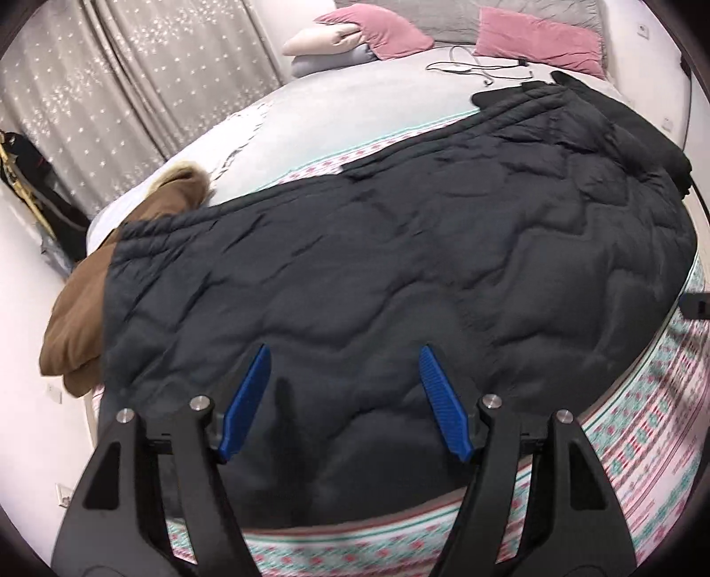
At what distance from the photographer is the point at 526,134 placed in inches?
8.87

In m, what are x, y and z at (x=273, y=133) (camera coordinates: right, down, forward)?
(-0.182, -0.383, 0.615)

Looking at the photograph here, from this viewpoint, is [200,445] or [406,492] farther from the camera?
[406,492]

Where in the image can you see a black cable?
[479, 66]

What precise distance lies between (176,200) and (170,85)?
198.4cm

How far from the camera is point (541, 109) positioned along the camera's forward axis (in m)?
0.211

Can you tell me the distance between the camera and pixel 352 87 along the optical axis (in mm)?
745

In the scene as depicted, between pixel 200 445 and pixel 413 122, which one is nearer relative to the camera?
pixel 200 445

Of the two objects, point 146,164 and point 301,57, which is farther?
point 146,164

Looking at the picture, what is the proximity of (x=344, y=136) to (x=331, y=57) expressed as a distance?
4.033 feet

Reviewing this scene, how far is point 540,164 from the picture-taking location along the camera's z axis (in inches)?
7.69

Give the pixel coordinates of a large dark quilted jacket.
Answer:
[399, 266]

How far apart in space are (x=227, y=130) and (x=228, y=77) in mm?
1534

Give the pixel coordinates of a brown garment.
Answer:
(84, 320)

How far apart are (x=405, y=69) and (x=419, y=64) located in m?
0.118

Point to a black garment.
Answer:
(629, 129)

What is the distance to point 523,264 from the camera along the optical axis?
0.496 ft

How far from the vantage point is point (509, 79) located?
53.0cm

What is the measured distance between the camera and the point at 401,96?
555 millimetres

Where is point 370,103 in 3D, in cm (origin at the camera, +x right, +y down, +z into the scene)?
(6.5, -44.1, 56.8)

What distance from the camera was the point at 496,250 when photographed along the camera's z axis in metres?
0.163
